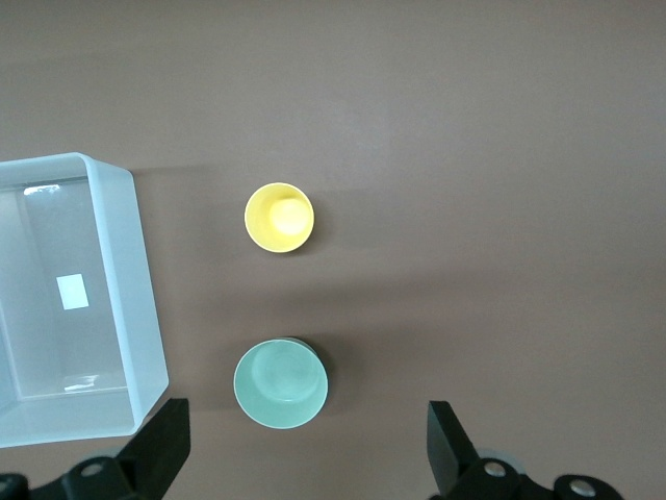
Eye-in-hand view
What's the depth to point 531,159?
Answer:
19.7 inches
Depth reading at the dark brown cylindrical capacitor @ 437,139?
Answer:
can't see any dark brown cylindrical capacitor
